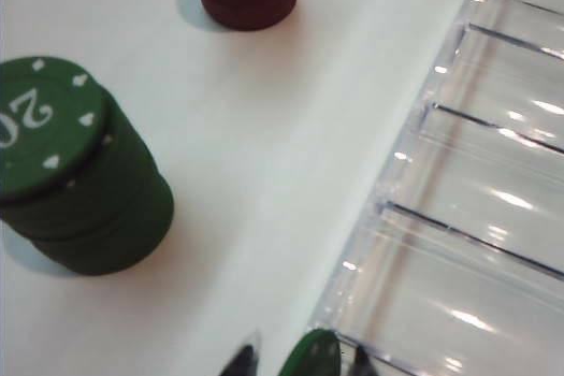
Prompt: Would you be wrong to say the box at (535,234) is in neither the centre nor the left of the picture? Answer in JSON.
Response: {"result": "no"}

Prompt: With the camera held level facing south, which way from centre lies the box at (535,234), west or east? Answer in JSON.
Response: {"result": "west"}

